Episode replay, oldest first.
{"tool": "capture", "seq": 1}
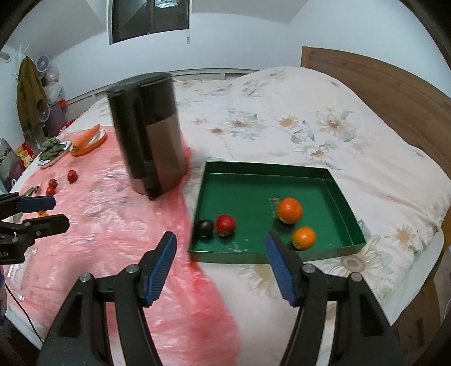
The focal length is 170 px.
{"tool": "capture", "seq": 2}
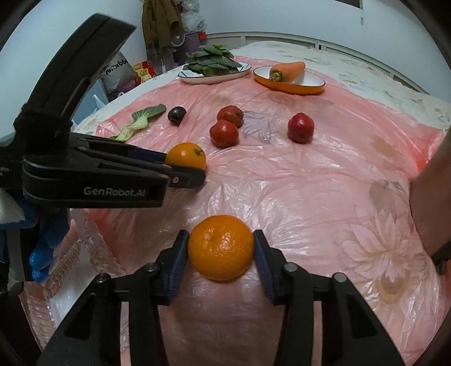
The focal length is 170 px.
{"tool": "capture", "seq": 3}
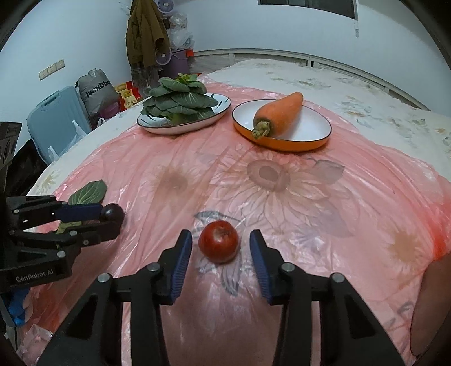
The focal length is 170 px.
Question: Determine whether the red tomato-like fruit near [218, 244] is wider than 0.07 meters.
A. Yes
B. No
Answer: B

